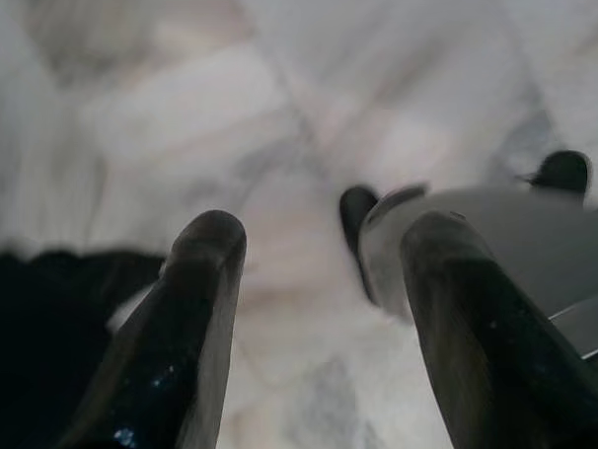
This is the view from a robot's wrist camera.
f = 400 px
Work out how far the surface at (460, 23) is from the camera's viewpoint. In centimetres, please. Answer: 55.7 centimetres
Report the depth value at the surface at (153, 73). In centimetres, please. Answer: 57.6 centimetres
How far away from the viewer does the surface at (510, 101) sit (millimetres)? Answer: 570 millimetres
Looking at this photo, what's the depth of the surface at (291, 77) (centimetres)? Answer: 57.2 centimetres
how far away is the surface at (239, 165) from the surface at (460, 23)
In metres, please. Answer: 0.373 metres
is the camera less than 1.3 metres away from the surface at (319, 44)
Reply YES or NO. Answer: YES
